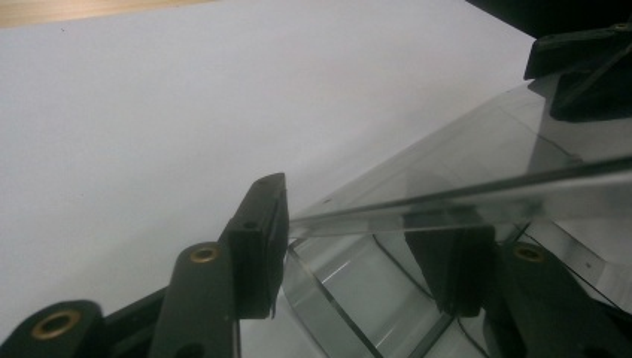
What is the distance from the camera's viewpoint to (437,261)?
7.8 centimetres

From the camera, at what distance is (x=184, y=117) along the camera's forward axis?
0.21m

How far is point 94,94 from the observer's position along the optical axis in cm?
21.1

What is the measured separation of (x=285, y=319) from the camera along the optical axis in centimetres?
14.6

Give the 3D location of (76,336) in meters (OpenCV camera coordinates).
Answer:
(-0.038, 0.025, 0.051)

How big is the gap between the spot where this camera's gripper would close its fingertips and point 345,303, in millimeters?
69

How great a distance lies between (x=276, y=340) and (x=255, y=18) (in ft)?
0.95

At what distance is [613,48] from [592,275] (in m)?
0.13

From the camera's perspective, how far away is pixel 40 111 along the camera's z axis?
0.19 m

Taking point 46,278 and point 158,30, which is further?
point 158,30

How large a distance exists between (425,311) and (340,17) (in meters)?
0.32

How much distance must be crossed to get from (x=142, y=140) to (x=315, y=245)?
12.2 cm

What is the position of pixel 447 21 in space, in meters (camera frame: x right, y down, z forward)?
(0.171, -0.201, 0.411)

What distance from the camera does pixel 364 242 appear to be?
179 mm

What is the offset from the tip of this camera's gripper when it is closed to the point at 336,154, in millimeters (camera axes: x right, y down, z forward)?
(4, -23, 106)

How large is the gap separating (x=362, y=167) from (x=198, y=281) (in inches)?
6.55

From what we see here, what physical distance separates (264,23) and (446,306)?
31.0cm

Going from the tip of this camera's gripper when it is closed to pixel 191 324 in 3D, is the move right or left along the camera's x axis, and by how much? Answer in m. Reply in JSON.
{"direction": "left", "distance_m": 0.031}

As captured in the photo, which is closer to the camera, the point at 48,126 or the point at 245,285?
the point at 245,285

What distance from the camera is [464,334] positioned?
156 millimetres

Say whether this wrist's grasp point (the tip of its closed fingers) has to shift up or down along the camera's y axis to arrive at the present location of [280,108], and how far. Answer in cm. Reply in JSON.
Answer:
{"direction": "up", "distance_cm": 5.8}

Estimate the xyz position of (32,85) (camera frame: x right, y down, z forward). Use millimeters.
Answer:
(-181, -59, 205)

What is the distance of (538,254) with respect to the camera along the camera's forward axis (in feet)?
0.22

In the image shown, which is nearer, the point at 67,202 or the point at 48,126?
the point at 67,202

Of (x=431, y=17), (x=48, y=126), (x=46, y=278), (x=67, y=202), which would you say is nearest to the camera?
(x=46, y=278)

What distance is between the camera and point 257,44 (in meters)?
0.29

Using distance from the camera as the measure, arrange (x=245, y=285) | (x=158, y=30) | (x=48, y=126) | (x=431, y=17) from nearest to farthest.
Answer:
(x=245, y=285) < (x=48, y=126) < (x=158, y=30) < (x=431, y=17)
